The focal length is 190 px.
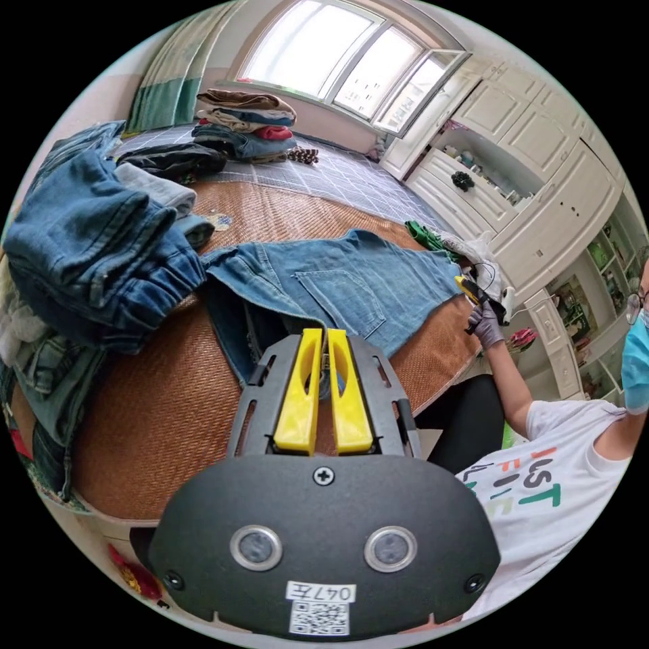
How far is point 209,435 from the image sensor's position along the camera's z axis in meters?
0.219

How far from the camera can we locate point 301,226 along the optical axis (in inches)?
23.91

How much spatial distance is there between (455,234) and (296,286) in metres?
2.627

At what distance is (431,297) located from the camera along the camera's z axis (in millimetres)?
749

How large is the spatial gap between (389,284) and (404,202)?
79.66 inches

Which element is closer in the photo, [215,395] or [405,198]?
[215,395]

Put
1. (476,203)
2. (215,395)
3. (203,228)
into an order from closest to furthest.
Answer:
(215,395), (203,228), (476,203)

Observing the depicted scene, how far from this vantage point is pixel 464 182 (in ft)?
5.234

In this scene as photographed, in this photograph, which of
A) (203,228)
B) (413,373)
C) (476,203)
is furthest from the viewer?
(476,203)

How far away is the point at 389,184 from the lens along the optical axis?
85.08 inches

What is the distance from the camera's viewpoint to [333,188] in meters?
1.028

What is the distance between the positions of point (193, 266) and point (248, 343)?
15.8 cm

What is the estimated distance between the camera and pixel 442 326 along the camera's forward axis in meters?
0.704

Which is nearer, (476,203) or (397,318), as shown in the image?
(397,318)

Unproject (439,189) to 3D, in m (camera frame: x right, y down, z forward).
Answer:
(1.581, -1.967, 1.984)

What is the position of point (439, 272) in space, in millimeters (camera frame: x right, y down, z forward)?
(642, -326, 966)

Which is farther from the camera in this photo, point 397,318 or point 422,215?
point 422,215

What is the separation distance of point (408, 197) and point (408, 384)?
2.844 meters

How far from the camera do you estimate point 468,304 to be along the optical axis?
3.423 feet

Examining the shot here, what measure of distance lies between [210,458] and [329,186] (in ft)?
4.541

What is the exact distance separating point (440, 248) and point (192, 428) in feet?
5.863

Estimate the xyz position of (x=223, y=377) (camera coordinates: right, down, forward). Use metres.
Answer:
(-0.166, 0.078, 0.269)

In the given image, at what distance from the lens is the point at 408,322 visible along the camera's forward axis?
566mm
